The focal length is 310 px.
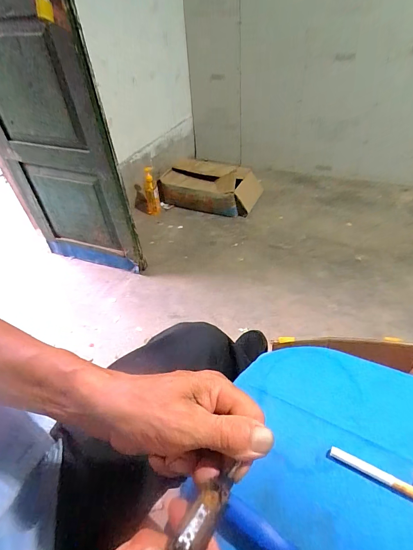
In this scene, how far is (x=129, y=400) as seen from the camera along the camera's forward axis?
22.2 centimetres

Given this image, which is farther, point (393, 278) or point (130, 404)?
point (393, 278)

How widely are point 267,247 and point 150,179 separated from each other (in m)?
0.736

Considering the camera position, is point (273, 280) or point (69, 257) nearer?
point (273, 280)

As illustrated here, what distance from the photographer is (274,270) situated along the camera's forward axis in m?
1.424

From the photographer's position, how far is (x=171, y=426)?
0.673 ft

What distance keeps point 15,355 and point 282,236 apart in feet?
4.788

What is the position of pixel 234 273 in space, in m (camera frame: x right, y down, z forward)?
(0.130, -0.007, 1.424)

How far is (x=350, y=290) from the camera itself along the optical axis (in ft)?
4.118

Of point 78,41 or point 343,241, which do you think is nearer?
point 78,41

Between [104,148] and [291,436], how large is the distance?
1.067 meters

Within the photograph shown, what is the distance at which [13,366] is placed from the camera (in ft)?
0.846

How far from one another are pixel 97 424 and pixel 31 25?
44.83 inches

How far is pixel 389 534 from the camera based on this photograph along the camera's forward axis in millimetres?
247

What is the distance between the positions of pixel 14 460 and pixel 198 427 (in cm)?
22.0

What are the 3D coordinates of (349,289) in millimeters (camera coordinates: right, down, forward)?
(582, 59, 1262)

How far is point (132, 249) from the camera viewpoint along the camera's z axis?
1.354 metres

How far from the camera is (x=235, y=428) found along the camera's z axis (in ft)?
0.713

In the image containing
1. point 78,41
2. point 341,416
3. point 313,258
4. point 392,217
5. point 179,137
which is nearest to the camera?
point 341,416

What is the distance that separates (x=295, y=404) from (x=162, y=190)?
1.695m

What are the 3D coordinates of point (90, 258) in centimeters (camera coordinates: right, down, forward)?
(-56.5, -8.3, 151.2)

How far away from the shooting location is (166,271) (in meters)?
1.457

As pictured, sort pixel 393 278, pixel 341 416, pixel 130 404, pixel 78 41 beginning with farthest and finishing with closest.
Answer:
pixel 393 278 > pixel 78 41 > pixel 341 416 > pixel 130 404
